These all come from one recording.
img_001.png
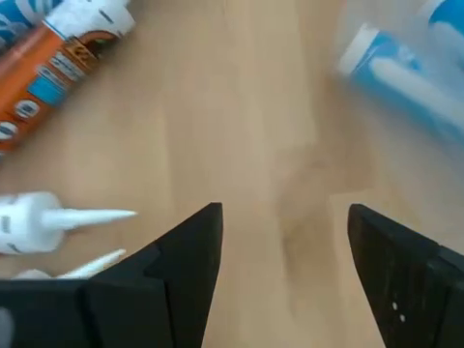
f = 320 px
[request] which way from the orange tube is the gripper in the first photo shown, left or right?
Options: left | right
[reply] right
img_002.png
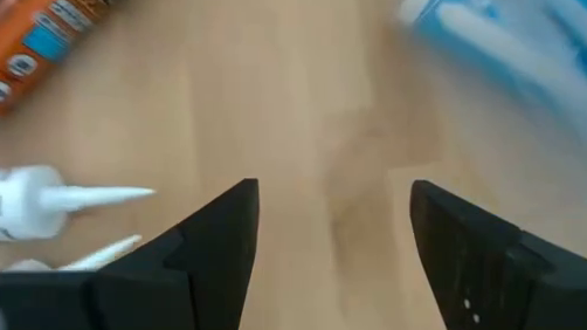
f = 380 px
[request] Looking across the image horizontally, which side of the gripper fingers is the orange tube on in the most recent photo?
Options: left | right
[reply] left
